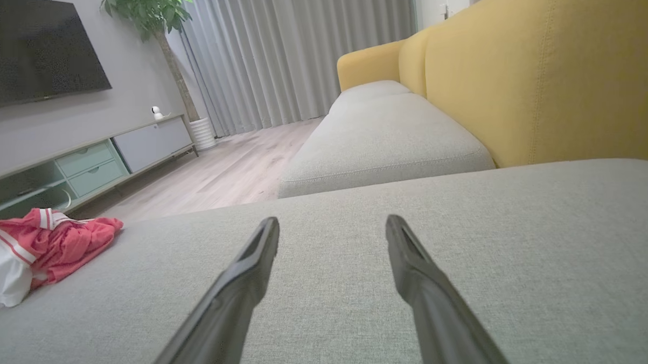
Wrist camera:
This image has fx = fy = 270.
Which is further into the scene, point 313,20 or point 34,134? point 313,20
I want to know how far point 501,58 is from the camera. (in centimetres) about 59 cm
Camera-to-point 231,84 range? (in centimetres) about 390 cm
